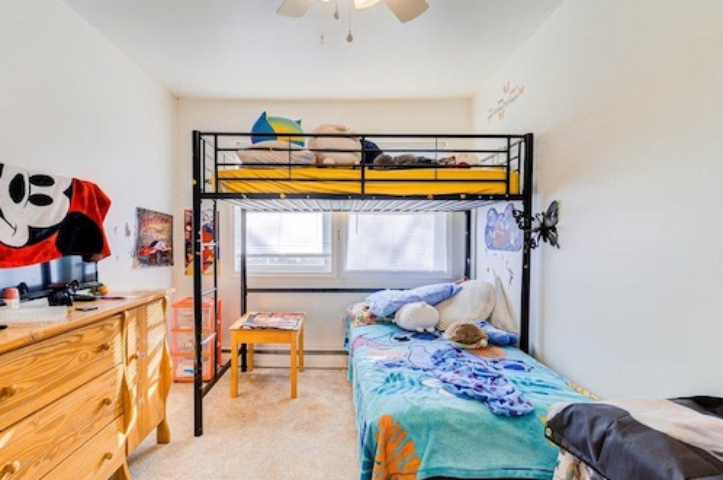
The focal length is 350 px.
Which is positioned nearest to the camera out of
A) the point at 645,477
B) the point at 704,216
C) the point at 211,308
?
the point at 645,477

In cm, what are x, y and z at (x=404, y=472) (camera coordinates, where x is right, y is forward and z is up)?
(18, 154, -103)

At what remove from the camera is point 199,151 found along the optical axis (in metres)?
2.36

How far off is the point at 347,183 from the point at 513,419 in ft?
5.40

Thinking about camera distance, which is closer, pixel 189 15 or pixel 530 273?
pixel 189 15

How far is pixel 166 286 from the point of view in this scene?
336 centimetres

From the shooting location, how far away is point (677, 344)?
58.8 inches

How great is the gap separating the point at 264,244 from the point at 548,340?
2776 mm

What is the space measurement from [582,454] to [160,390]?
2302 mm

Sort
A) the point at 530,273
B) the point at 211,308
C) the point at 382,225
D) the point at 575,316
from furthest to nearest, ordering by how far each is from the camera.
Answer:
1. the point at 382,225
2. the point at 211,308
3. the point at 530,273
4. the point at 575,316

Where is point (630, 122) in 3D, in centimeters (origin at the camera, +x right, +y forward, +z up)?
(125, 174, 55)

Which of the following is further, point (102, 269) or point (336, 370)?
point (336, 370)

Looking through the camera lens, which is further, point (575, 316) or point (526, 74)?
point (526, 74)

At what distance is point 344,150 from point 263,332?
1717mm

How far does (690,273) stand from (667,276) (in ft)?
0.33

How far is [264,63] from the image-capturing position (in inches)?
112

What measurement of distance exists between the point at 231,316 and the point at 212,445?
1658 millimetres

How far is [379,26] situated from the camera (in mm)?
2392

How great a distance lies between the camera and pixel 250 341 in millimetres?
2981

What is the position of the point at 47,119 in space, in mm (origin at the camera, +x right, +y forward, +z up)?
(-1841, 1940, 699)

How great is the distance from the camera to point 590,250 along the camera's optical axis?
6.64ft

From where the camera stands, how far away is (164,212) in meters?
3.38

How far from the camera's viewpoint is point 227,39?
251 cm
